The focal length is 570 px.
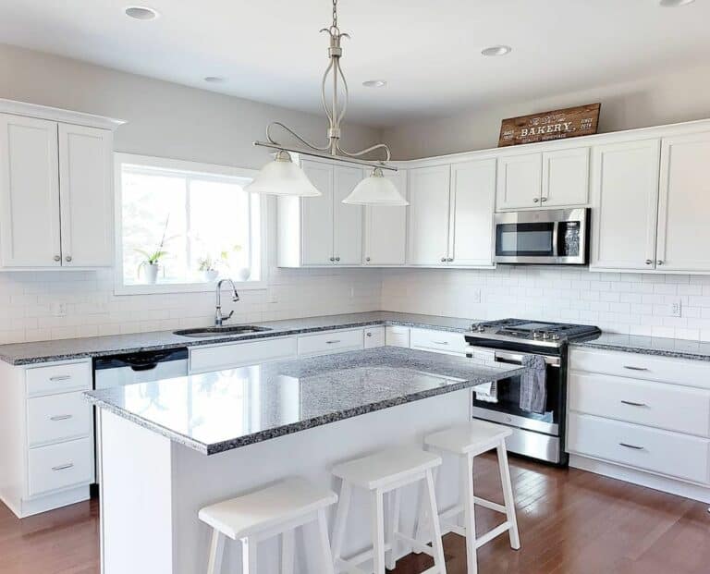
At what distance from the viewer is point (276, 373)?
8.64 feet

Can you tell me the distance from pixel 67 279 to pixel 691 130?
4179mm

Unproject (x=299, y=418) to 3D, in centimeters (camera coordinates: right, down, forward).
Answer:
(-18, 44, 191)

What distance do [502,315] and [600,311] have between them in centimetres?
85

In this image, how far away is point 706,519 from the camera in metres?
3.23

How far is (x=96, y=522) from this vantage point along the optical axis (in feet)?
10.3

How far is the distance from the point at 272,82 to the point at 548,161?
217 centimetres

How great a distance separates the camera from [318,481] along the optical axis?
237 centimetres

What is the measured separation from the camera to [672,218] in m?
3.76

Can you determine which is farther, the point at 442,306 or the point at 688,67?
the point at 442,306

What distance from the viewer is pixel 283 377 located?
2.55 metres

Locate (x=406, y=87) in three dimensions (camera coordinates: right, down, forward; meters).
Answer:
(0.39, -1.54, 4.39)

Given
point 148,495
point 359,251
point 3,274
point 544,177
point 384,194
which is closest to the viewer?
point 148,495

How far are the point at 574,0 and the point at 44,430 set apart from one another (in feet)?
11.9

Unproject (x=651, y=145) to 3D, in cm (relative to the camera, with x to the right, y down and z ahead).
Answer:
(199, -95, 382)

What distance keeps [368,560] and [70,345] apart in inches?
88.8

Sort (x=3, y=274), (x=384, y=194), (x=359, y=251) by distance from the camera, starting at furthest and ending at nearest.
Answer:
1. (x=359, y=251)
2. (x=3, y=274)
3. (x=384, y=194)

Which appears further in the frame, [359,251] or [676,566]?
[359,251]

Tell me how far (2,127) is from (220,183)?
1738 millimetres

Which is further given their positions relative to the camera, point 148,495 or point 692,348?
point 692,348

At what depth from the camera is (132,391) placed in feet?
7.41

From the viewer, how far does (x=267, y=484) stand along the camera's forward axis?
7.14 feet

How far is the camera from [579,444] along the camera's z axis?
154 inches
